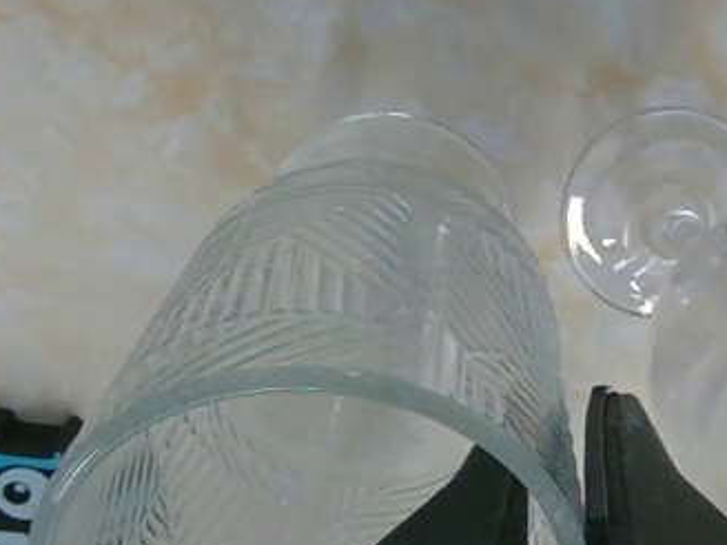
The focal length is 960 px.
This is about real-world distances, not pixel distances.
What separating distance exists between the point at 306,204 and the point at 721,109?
185 mm

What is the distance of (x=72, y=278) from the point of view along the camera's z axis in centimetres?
31.4

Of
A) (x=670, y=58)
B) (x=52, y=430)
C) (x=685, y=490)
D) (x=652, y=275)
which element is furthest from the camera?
(x=52, y=430)

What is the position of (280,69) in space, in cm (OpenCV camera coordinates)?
(-2.3, -5.9, 29.1)

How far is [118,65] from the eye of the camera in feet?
0.963

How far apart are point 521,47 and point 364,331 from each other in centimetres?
18.5

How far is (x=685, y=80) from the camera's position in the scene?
0.932 feet

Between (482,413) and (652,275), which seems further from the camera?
(652,275)

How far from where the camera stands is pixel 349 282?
132mm

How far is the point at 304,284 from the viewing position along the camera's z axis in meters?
0.133

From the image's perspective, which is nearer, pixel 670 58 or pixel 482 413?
pixel 482 413

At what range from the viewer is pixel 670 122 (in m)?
0.288

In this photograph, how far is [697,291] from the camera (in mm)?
298

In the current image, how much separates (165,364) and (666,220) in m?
0.211

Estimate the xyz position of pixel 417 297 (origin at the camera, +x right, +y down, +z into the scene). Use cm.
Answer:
(0.8, 0.3, 13.1)

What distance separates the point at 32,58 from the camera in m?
0.295

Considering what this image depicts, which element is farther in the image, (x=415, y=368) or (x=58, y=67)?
(x=58, y=67)

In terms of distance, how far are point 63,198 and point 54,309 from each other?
3.5cm

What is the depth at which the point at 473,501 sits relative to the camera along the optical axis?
101 millimetres

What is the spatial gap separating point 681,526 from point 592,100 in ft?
0.713

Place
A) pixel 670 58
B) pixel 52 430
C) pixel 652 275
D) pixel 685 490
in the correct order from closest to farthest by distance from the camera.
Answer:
pixel 685 490, pixel 670 58, pixel 652 275, pixel 52 430

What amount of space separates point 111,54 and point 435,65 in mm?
91

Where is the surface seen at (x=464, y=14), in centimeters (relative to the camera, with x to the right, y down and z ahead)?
(3.0, -7.6, 28.3)
